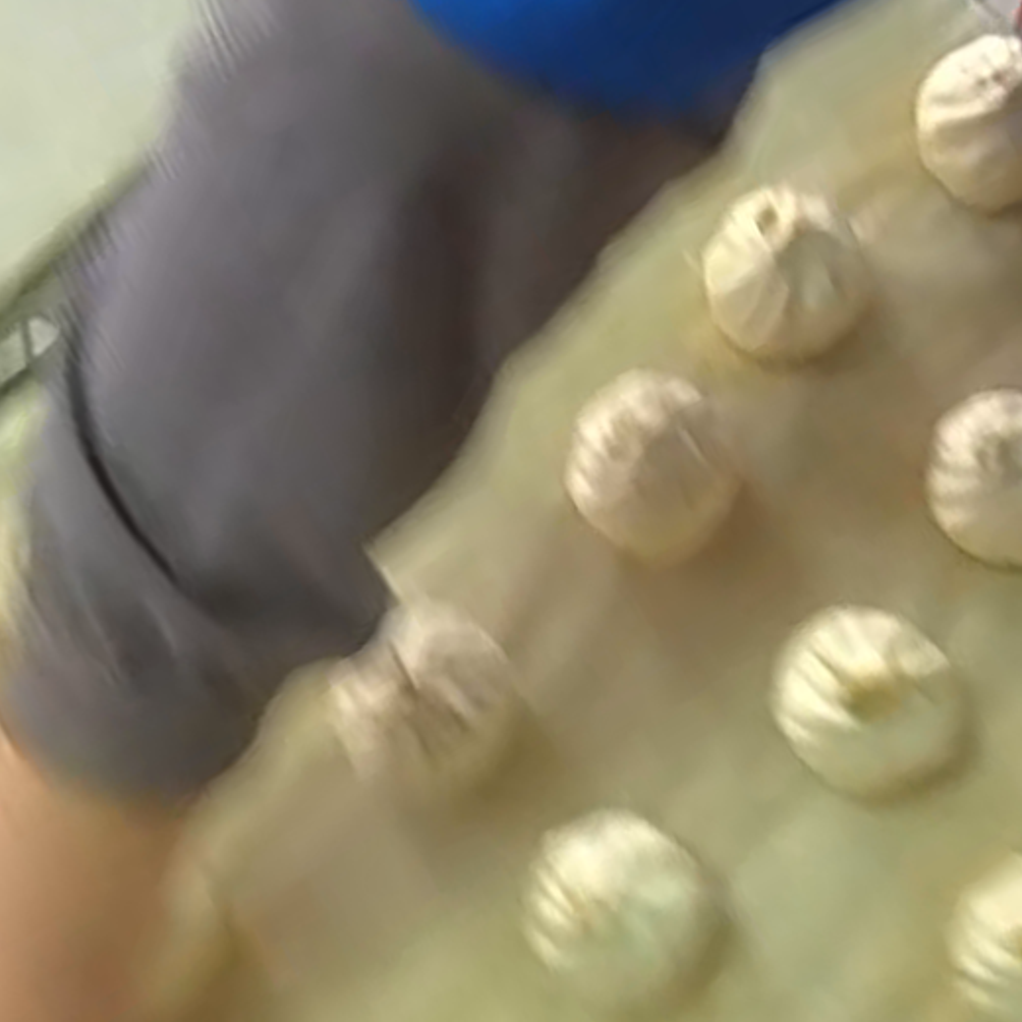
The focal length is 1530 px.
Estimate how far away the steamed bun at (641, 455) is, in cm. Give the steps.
Edges: (652, 370), (652, 565)
Actual size ≈ 6.1 cm
Size in pixels = 565 - 370 = 195 px
Depth = focal length × actual size / size in pixels = 1530 × 6.1 / 195 = 47.9 cm
